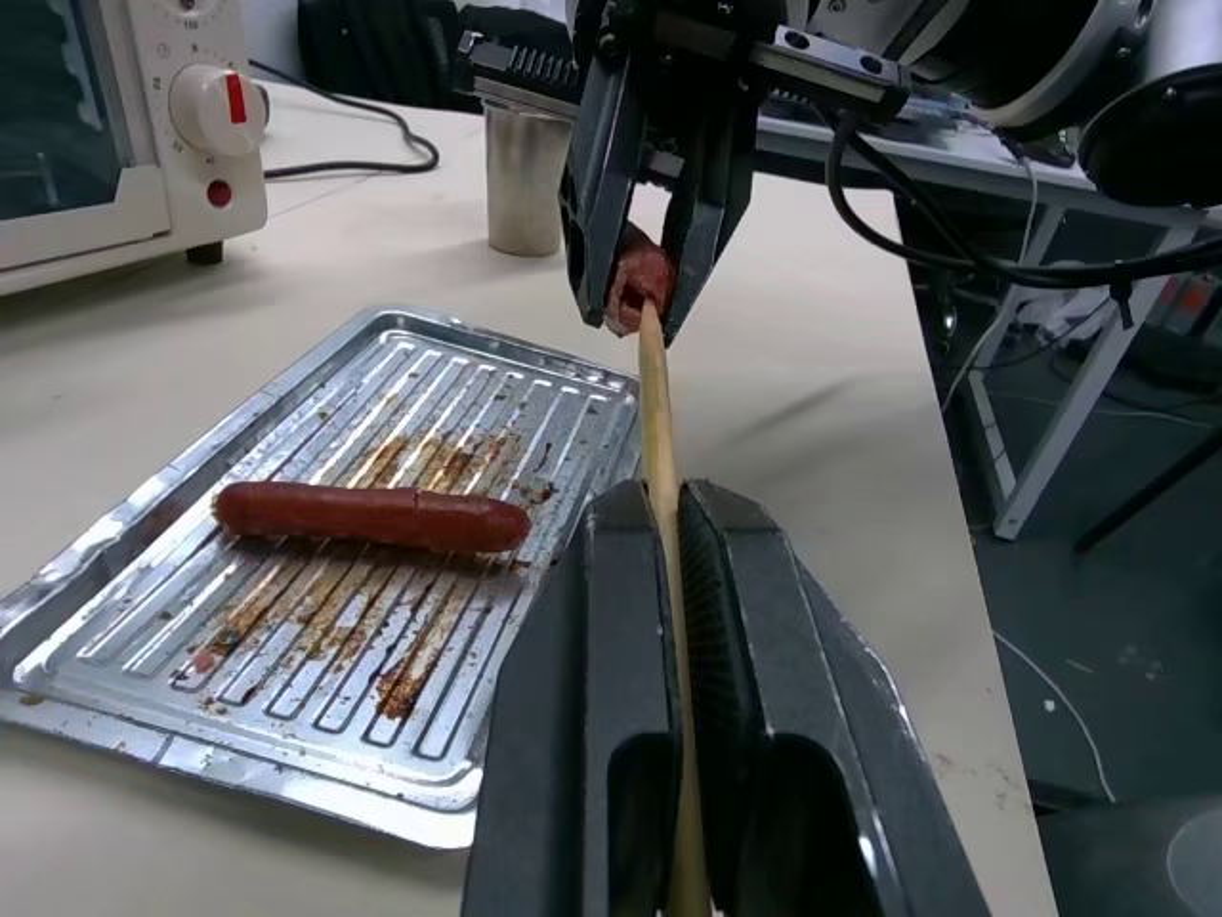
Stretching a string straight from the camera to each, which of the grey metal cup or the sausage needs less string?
The sausage
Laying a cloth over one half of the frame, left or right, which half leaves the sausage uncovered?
Right
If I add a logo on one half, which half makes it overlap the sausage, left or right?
Left
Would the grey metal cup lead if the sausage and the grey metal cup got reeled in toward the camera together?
No
